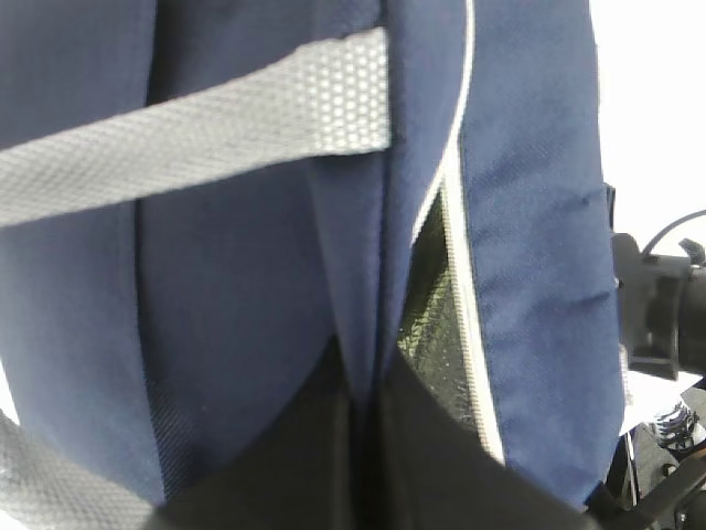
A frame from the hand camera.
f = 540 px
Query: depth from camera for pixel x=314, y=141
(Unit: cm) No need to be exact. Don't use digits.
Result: Ten centimetres.
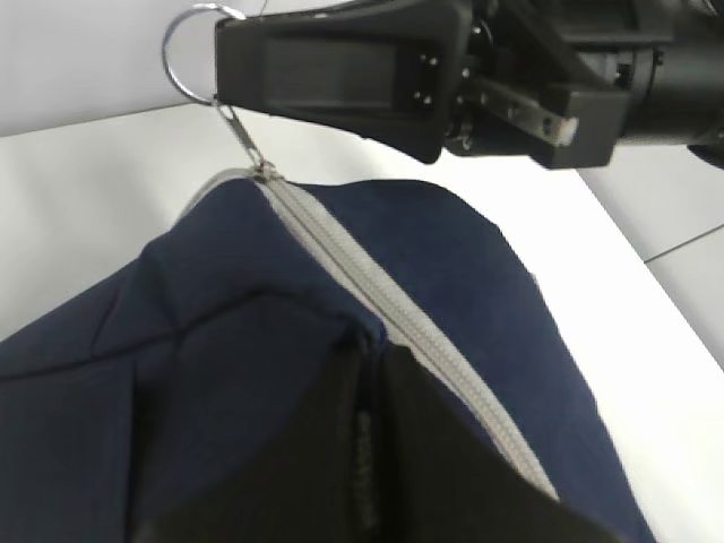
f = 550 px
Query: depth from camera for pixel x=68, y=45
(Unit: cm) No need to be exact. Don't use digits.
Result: Thirty-four centimetres.
